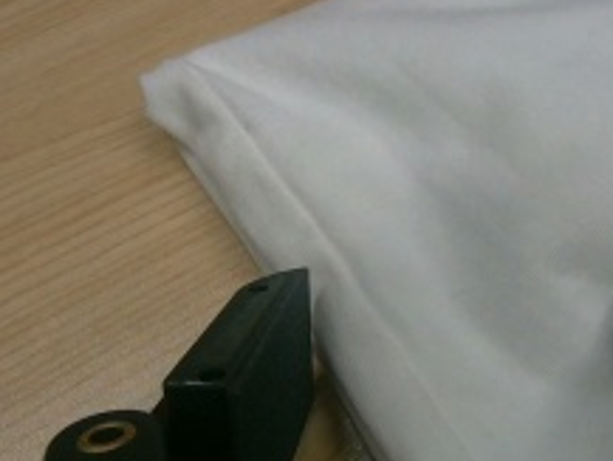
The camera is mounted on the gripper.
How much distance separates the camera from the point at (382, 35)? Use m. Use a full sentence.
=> The point at (382, 35) has a depth from the camera of 0.128 m.
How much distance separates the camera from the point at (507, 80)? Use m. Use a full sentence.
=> The point at (507, 80) has a depth from the camera of 0.116 m.
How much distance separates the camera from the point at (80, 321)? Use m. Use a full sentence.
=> The point at (80, 321) has a depth from the camera of 0.123 m.
